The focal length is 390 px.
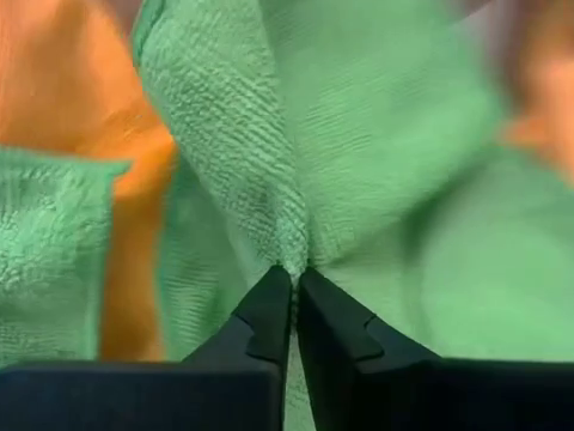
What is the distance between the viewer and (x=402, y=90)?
0.411ft

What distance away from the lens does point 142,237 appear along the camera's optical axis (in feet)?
0.411

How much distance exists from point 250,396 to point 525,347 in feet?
0.535

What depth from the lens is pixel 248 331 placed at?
0.220 feet

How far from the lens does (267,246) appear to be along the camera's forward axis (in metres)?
0.106

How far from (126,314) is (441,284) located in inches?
4.63

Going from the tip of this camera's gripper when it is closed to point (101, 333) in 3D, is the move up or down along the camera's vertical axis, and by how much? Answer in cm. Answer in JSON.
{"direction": "down", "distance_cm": 1.9}

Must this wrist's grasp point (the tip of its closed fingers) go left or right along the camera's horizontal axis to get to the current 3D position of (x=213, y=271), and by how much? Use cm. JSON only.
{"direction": "left", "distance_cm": 2.7}

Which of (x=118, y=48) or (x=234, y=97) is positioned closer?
(x=234, y=97)

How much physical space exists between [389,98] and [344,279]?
6.2 cm

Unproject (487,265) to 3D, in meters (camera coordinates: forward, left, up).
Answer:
(0.154, -0.077, -0.019)

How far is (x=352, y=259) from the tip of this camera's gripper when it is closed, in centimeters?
3.3

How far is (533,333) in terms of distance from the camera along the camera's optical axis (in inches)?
6.31

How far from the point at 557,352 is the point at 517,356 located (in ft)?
0.056

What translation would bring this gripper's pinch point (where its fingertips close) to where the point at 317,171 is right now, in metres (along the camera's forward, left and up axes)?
(0.010, -0.007, 0.033)

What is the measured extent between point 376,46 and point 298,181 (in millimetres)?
55

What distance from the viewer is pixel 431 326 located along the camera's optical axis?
15.5cm

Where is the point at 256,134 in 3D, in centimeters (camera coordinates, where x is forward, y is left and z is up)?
(10.1, 0.8, 2.1)

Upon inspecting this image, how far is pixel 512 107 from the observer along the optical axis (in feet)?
0.471

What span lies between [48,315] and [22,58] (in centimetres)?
7.6

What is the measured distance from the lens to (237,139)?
10.1 cm

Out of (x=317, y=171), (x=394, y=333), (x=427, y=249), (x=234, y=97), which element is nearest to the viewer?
(x=394, y=333)

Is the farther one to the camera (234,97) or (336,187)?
(336,187)

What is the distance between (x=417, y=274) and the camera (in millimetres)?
152

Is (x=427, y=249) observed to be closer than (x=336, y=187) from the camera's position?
No

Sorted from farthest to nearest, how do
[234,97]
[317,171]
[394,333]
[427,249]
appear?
[427,249] > [317,171] > [234,97] > [394,333]

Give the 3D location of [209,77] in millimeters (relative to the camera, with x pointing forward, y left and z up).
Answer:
(98, 20, 35)
